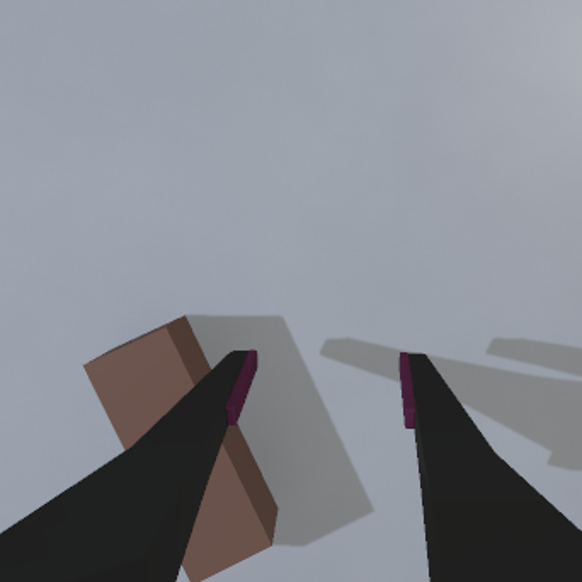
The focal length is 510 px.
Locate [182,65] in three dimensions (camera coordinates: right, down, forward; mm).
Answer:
(-31, -65, 146)

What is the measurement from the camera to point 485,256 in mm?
147

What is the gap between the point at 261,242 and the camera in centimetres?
15.1

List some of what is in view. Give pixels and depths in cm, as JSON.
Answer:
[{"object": "block", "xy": [237, 475], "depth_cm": 14.1}]

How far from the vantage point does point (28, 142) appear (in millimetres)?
152

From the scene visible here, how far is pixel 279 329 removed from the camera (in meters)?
0.154

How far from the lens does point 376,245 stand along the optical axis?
14.9 cm

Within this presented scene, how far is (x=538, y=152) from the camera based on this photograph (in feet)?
0.466

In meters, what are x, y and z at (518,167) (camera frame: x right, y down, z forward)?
(0.069, -0.037, 0.143)

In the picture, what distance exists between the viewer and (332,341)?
15.3 cm

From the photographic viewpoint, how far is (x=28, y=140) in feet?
0.499
